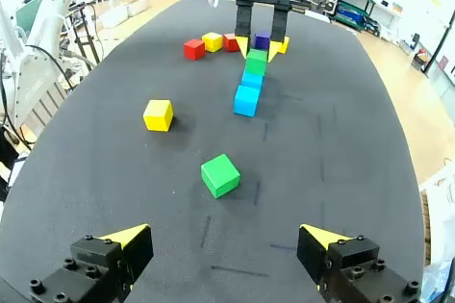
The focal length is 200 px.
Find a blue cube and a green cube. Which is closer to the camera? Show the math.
Blue cube: at (246, 98), depth ≈ 26.6 cm
Green cube: at (220, 175), depth ≈ 20.4 cm
Depths: 20.4 < 26.6
Closer to the camera: green cube
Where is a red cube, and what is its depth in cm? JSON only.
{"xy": [194, 47], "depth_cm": 33.4}
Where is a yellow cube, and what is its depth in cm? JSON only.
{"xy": [159, 113], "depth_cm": 24.1}
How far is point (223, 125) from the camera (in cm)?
27.6
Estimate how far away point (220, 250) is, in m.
0.19
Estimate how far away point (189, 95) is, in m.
0.30
